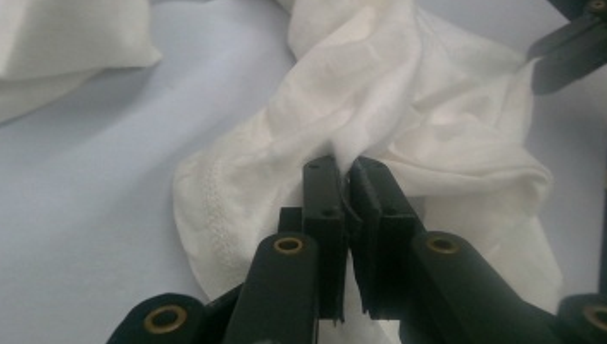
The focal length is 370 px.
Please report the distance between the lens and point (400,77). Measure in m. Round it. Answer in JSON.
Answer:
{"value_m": 0.13}
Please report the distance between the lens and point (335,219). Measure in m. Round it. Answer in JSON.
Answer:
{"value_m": 0.08}
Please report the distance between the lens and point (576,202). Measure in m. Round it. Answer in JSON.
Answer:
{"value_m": 0.26}
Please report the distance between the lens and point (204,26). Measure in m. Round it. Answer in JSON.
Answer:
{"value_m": 0.18}
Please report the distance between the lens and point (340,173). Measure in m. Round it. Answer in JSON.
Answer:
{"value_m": 0.11}
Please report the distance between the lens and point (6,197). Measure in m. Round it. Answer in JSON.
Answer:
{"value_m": 0.11}
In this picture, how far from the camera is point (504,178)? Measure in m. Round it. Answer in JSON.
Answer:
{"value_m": 0.13}
